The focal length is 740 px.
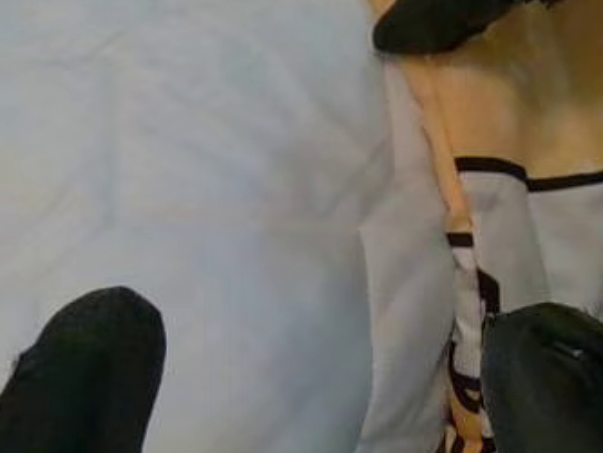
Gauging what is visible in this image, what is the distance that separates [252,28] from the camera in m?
0.322

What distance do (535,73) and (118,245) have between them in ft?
0.601

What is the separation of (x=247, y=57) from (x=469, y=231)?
11.7cm

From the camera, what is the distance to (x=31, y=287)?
0.257 meters

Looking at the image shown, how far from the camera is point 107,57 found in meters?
0.313

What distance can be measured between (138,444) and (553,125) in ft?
0.862

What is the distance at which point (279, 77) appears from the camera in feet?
1.017

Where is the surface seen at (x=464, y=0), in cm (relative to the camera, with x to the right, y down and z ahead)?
(5.9, -8.2, 28.0)

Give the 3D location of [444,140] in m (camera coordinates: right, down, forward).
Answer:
(0.056, -0.034, 0.300)

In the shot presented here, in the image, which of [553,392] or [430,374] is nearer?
[553,392]

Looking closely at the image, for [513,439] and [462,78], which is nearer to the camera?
[513,439]

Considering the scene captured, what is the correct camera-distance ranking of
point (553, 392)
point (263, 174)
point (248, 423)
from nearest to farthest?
1. point (553, 392)
2. point (248, 423)
3. point (263, 174)

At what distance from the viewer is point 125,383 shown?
3.22 inches

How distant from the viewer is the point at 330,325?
274 mm

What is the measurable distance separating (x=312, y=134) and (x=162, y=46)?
0.254 ft

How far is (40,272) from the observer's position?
261 mm

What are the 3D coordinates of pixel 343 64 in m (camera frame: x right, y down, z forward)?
(0.017, -0.067, 0.316)

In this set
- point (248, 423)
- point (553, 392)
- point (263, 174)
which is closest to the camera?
point (553, 392)

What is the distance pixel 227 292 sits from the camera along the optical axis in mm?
264

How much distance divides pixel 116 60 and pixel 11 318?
12.1 centimetres

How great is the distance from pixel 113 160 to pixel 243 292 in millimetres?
75

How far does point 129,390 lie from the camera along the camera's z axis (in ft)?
0.270

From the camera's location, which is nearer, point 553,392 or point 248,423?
point 553,392
